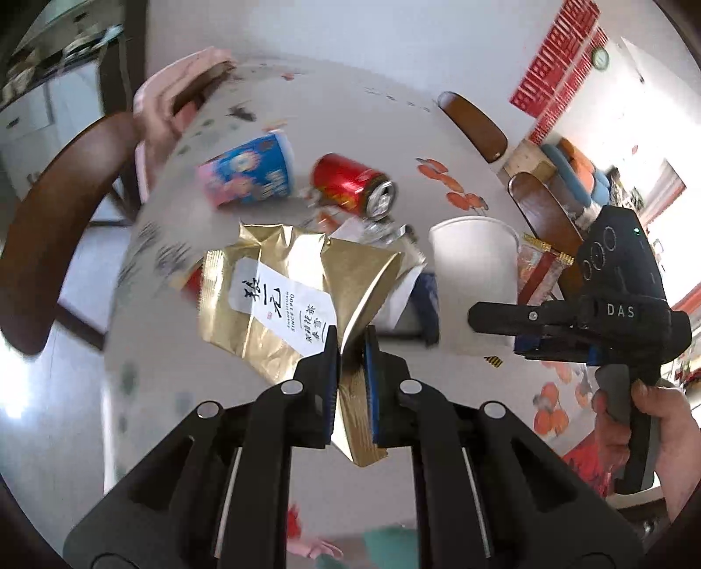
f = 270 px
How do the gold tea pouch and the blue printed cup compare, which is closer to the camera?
The gold tea pouch
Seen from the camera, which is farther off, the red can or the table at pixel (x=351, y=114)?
The table
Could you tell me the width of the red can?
2.5 inches
